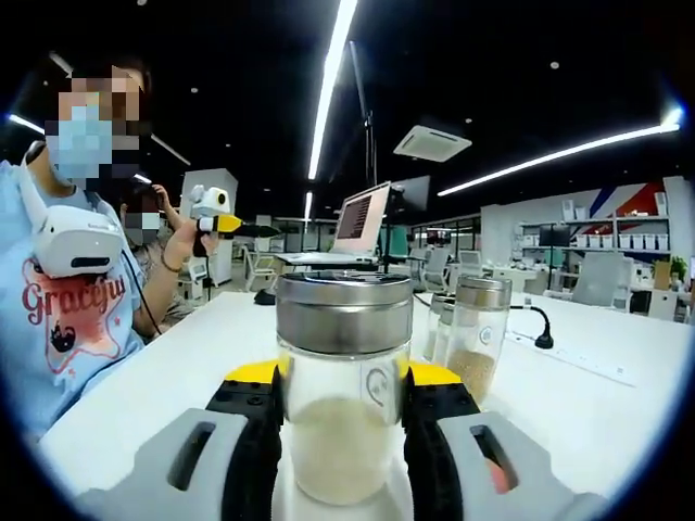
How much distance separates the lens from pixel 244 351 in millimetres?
272

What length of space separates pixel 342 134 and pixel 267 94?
52.36 inches

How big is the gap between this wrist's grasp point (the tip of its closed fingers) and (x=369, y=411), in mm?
56

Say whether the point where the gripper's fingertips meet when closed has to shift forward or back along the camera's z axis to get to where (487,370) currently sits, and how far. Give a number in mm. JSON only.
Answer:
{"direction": "forward", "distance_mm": 30}

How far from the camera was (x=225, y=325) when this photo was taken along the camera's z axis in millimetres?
359

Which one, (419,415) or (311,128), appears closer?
(419,415)

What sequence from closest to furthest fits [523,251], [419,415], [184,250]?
1. [419,415]
2. [184,250]
3. [523,251]

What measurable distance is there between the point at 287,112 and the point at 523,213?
503.6 centimetres

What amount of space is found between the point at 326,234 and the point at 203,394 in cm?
513.5

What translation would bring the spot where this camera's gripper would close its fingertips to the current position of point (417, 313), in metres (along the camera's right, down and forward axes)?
(0.167, 0.076, 0.405)

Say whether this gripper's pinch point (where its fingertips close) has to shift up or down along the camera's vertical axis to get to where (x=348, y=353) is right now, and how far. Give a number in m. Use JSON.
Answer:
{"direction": "up", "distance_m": 0.025}

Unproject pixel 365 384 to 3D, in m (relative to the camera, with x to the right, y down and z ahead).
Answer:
(0.007, 0.043, 0.071)

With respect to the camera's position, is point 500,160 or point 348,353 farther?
point 500,160

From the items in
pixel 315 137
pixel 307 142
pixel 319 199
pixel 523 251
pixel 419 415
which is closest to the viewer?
pixel 419 415

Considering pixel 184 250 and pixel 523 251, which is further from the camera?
pixel 523 251

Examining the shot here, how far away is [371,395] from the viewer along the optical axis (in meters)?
0.072

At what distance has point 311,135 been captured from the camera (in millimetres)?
3192

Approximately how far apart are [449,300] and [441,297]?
0.037ft

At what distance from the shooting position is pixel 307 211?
5.268m

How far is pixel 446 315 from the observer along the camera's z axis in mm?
229

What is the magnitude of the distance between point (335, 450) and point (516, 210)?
5.662 meters

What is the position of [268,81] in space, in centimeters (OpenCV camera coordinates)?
(-84.5, -197.3, 186.7)

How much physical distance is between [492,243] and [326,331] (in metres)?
5.564

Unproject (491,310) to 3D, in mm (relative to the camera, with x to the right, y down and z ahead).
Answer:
(120, 42, 157)

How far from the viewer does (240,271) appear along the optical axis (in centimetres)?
538.9

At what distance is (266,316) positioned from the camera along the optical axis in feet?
1.444

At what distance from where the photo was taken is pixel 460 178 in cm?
415.3
